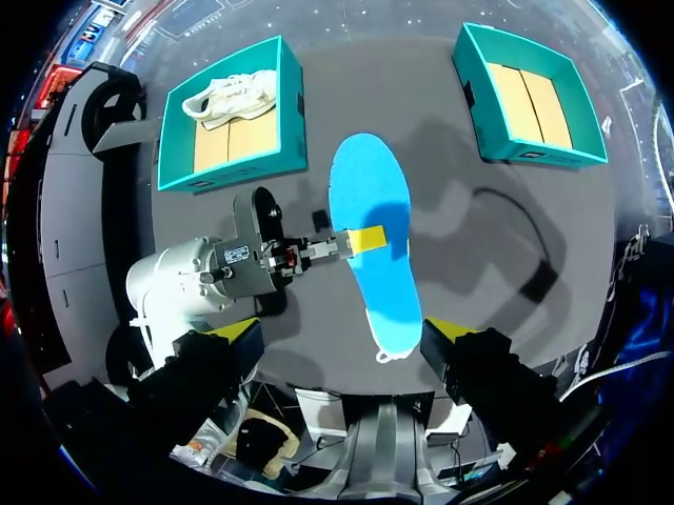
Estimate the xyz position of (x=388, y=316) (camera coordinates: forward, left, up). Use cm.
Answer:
(23.7, -5.2, -8.3)

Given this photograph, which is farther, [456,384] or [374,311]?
[374,311]

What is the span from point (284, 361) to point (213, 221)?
44.6 centimetres

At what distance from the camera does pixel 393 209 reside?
23.3 centimetres

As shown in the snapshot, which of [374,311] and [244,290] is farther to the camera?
[374,311]

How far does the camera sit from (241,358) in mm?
77

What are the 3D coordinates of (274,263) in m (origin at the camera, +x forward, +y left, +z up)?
(0.170, 0.053, -0.017)

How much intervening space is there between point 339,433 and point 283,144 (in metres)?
1.27

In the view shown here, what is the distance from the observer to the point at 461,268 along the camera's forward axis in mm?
445

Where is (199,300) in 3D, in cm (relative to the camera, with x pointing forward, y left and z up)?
(21.2, 16.2, -6.7)

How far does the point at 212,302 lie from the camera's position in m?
0.22

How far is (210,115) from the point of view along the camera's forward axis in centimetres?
42.5

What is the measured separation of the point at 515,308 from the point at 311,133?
2.191ft

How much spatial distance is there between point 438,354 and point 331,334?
0.47 meters

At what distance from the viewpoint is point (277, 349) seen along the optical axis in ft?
1.84

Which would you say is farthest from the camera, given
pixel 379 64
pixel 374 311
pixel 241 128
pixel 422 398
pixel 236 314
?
pixel 422 398

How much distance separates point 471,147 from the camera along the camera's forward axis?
0.41 meters

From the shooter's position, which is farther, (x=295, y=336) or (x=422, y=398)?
(x=422, y=398)

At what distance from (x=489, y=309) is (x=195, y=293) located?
0.58 m

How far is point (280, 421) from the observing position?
4.068ft

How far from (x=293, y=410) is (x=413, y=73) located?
213.1cm

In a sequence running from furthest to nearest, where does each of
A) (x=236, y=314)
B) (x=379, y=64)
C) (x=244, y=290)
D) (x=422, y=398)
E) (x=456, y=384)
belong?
(x=422, y=398)
(x=236, y=314)
(x=379, y=64)
(x=244, y=290)
(x=456, y=384)

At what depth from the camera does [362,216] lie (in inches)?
9.17
